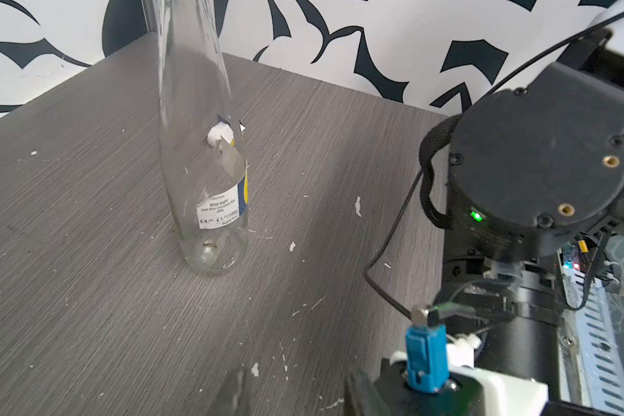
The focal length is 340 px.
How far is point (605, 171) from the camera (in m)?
0.155
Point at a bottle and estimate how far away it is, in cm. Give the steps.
Location: (203, 146)
Opposite edges: (159, 92), (228, 87)
Size in the image = √((228 − 159)² + (92 − 87)²) = 69 px
Real size ≈ 4.9 cm
Depth = focal length × real size / size in the image = 340 × 4.9 / 69 = 24.1 cm
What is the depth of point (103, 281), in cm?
36.0
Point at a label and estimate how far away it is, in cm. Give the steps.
Location: (223, 207)
Opposite edges: (199, 224), (247, 191)
Size in the image = √((247 − 199)² + (224 − 191)²) = 58 px
Real size ≈ 5.2 cm
Depth = focal length × real size / size in the image = 340 × 5.2 / 58 = 30.5 cm
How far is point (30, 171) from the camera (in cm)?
45.5
